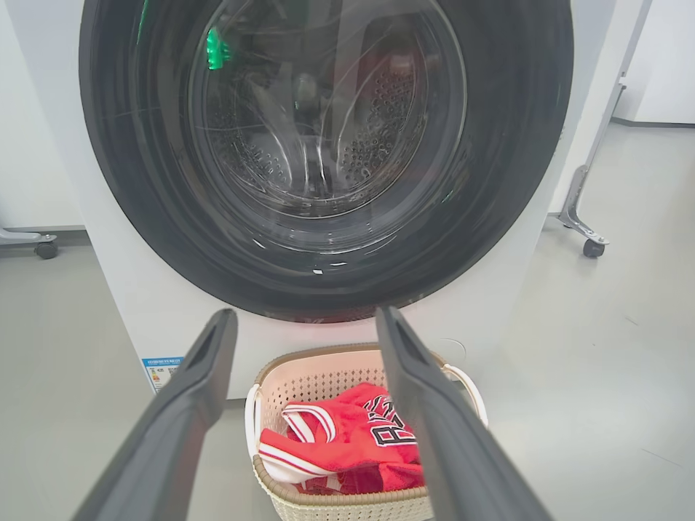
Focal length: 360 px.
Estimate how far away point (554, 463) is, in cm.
50.2
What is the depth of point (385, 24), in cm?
35.1
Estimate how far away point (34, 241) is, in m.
1.044
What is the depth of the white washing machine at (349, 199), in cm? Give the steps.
Physical size ~ 54.9 cm
Edges: (78, 199), (549, 199)
Apparent size = 549 - 78 = 471 px
Distance = focal length * physical size / apparent size = 360 * 54.9 / 471 = 42.0 cm
